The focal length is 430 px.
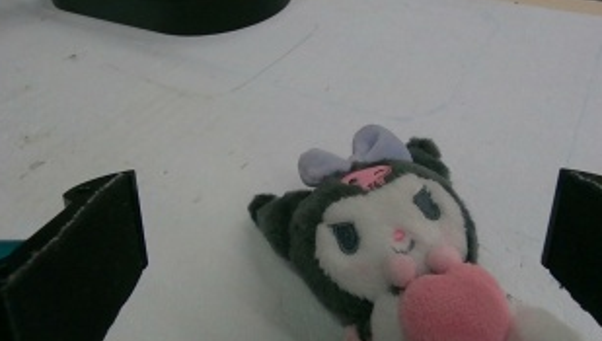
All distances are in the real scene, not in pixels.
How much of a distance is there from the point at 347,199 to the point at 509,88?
18.5 centimetres

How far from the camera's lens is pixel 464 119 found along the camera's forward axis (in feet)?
0.821

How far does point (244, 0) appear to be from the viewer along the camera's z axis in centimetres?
35.5

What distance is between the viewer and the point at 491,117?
0.249m

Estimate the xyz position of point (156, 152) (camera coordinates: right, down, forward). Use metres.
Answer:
(-0.085, -0.010, 0.250)

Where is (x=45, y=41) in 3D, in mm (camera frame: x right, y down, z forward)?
(-235, -118, 384)

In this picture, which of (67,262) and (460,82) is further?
(460,82)

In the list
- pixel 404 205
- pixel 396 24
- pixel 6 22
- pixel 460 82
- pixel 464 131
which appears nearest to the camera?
pixel 404 205

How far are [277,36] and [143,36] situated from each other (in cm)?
12.3

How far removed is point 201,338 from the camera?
0.164m

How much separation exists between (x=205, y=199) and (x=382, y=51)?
182 mm

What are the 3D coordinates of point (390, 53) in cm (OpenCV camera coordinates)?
(6.6, -8.7, 31.4)

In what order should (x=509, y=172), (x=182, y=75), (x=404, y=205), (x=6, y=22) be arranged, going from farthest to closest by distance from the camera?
(x=6, y=22) > (x=182, y=75) > (x=509, y=172) > (x=404, y=205)

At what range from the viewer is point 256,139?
0.252m

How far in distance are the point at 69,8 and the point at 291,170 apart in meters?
0.352

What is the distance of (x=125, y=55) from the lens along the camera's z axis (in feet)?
1.143

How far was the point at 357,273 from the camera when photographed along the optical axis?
0.131m

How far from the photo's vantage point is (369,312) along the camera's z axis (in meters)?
0.130

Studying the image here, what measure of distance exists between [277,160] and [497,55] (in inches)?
7.18

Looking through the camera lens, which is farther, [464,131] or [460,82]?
[460,82]

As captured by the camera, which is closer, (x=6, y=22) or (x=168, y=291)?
(x=168, y=291)

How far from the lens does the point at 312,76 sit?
11.75 inches

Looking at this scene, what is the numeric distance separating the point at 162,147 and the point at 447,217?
0.582 ft
